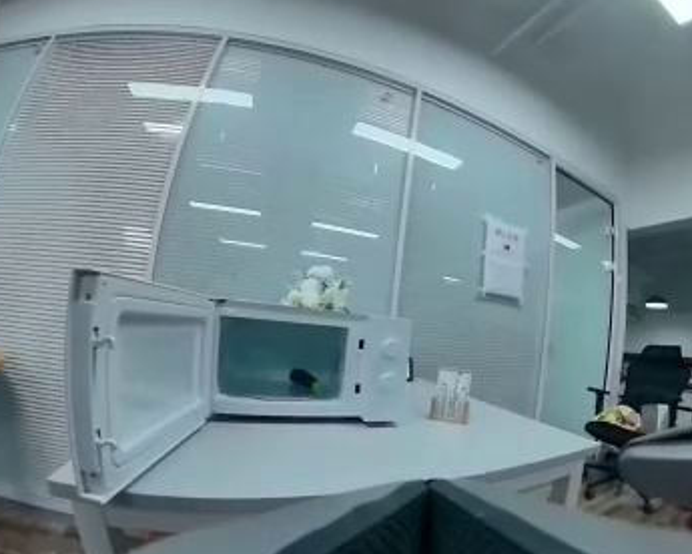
1. For this image, determine the depth of point 454,131.
1.67 m
2. In this picture, how far from the camera is point 666,115?
1.82 m
3. Estimate the camera's range to point 654,225.
1.84 m
4. Please compute the straight-line distance between point 494,354 and point 512,404.
0.37 m
